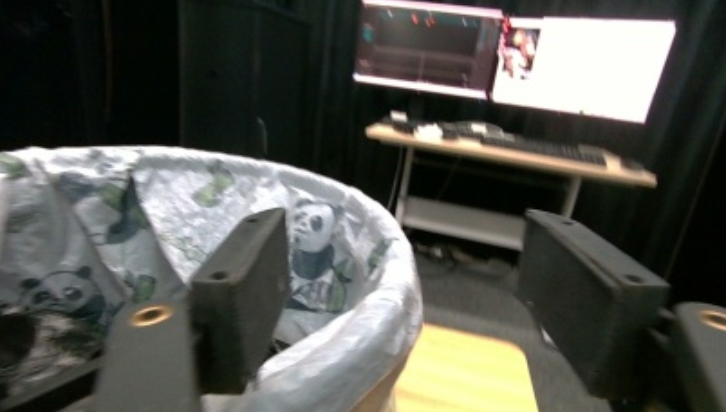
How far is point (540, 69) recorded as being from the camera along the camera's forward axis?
5.180ft

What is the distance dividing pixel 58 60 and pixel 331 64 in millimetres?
1176

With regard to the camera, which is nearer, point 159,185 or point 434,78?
point 159,185

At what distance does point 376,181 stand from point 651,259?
141.0 centimetres

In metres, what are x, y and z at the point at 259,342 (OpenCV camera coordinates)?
(-0.020, 0.026, 0.076)

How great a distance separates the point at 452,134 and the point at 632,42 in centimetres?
71.8

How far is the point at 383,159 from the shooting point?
2.097 metres

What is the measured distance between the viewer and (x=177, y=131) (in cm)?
143.6

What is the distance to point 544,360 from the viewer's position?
1.457 metres

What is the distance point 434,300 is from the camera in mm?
1753

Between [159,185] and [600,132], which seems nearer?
[159,185]

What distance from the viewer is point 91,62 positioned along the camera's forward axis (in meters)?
1.305

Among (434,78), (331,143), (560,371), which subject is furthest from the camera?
(331,143)

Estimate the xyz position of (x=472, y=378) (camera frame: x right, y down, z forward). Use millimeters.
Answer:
(134, 212, 477)

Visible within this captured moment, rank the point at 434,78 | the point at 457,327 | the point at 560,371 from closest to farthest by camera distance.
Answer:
the point at 560,371 < the point at 457,327 < the point at 434,78

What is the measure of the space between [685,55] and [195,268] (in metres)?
2.128

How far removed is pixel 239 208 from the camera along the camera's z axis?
10.53 inches

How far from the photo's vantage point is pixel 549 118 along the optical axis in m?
1.830

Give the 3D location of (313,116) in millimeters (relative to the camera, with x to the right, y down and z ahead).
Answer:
(-270, -488, 2152)

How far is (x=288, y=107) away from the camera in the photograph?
1.869 metres

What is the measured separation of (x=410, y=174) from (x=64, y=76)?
4.518 ft

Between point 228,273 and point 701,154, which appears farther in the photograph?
point 701,154

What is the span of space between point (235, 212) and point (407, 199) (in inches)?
65.91
